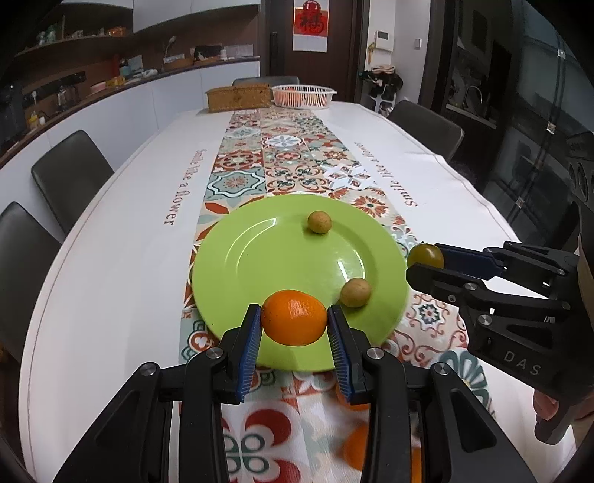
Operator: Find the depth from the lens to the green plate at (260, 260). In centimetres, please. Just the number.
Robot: 23.9
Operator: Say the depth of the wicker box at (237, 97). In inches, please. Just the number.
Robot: 28.1
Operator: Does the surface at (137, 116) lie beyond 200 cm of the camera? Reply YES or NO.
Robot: NO
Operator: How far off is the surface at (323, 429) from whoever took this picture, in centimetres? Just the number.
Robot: 13.5
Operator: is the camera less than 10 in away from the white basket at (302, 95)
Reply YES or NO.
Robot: NO
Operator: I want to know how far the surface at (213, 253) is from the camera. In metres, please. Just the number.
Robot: 0.227
